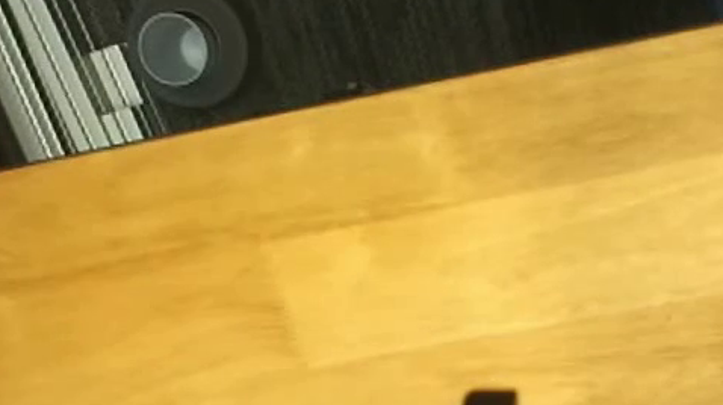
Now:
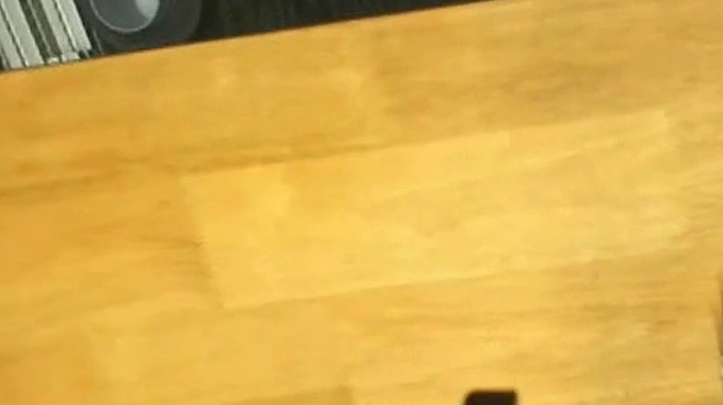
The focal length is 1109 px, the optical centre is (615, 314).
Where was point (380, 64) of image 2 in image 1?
[449, 125]
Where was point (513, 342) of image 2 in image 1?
[589, 386]
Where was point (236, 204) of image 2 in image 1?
[316, 268]
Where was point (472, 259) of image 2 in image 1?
[546, 308]
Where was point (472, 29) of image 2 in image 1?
[537, 87]
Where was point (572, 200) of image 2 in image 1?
[641, 246]
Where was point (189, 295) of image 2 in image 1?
[274, 357]
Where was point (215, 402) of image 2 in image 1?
out of view
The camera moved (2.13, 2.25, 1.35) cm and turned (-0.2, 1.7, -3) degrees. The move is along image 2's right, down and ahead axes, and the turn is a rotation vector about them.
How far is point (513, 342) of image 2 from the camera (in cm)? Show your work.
Same point in image 1: (589, 386)
Lens distortion: small
With the camera's turn undone = (589, 386) rotated by (0.2, -1.7, 3) degrees = (552, 380)
Shift in x = 552 - 513 = 39 px
Pixels from centre = 552 - 615 = -63 px
Depth = (focal length * move right - pixels from centre * move ahead) / shift = (1109 * 2.13 - (-63) * 1.35) / 39 = (2362.17 - (-85.05)) / 39 = 2447.22 / 39 = 62.7 cm
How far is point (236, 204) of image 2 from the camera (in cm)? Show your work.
Same point in image 1: (316, 268)
Lens distortion: small
With the camera's turn undone = (316, 268) rotated by (0.2, -1.7, 3) degrees = (283, 247)
Shift in x = 283 - 236 = 47 px
Pixels from centre = 283 - 615 = -332 px
Depth = (focal length * move right - pixels from centre * move ahead) / shift = (1109 * 2.13 - (-332) * 1.35) / 47 = (2362.17 - (-448.2)) / 47 = 2810.37 / 47 = 59.8 cm
